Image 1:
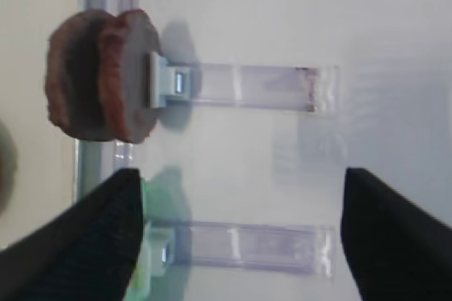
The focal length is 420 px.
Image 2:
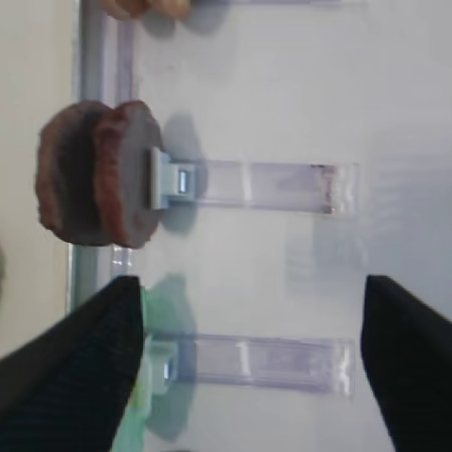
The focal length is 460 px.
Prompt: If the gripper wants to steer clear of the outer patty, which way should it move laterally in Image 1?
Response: right

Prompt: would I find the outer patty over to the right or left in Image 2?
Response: left

